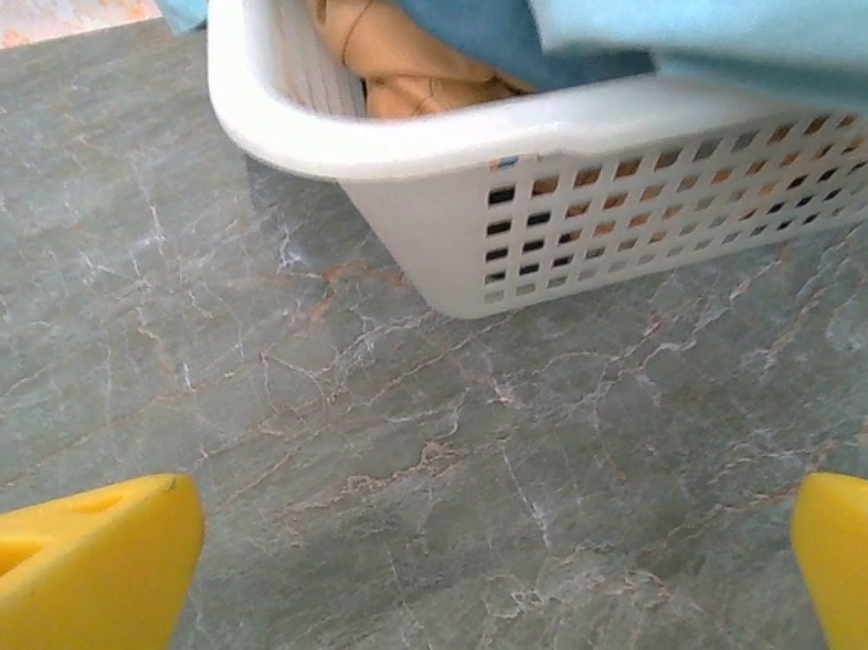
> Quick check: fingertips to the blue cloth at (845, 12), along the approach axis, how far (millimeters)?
That'd be 31 mm.
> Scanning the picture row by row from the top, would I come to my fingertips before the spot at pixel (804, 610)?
Yes.
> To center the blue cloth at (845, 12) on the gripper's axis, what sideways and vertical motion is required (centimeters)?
Move 5.4 cm right and 7.0 cm up.
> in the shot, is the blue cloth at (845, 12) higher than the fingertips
Yes.
